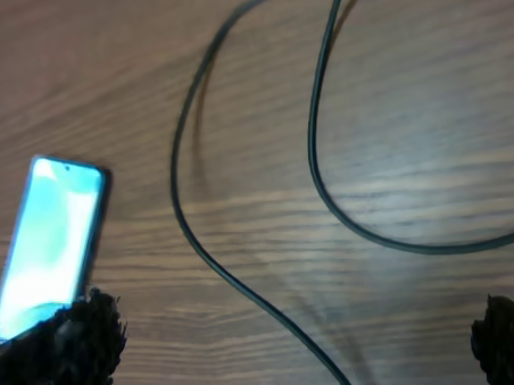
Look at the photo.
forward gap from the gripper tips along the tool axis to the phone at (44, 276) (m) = 0.147
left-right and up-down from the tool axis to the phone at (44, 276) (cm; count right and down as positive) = -19.8, 11.1
